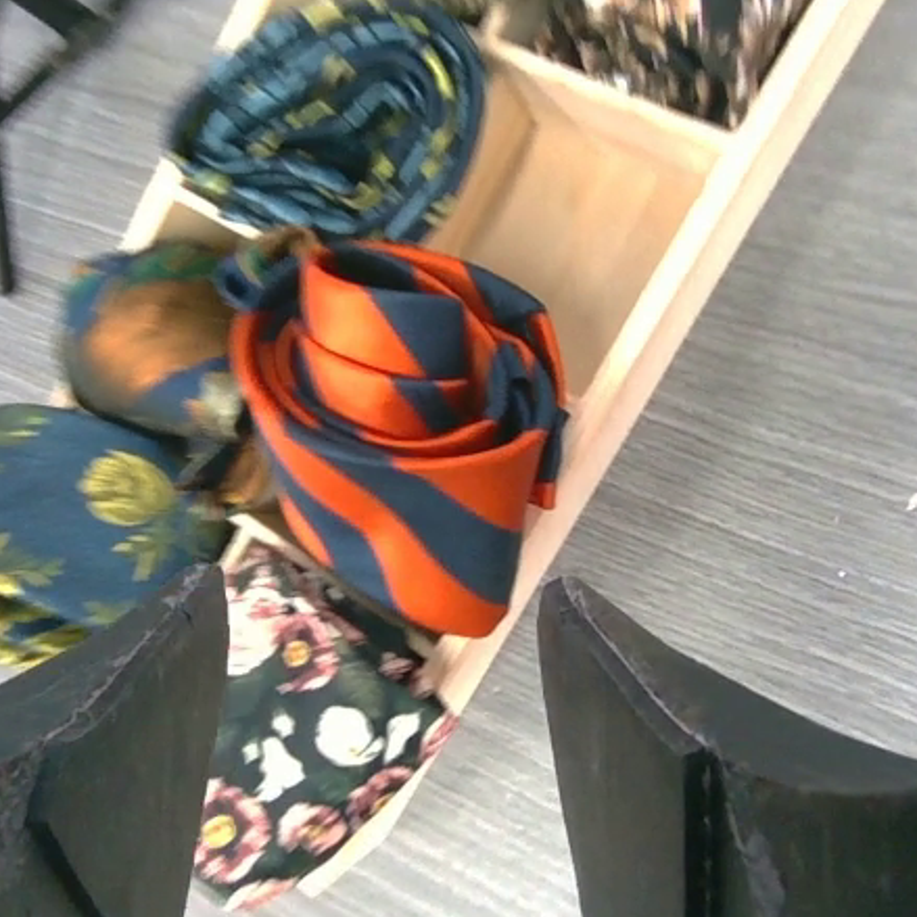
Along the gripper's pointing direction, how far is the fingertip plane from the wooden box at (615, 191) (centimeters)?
15.5 cm

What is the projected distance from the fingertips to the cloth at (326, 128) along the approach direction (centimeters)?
15.1 cm

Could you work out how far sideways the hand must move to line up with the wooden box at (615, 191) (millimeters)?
68 mm right

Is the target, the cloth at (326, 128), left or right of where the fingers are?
Left

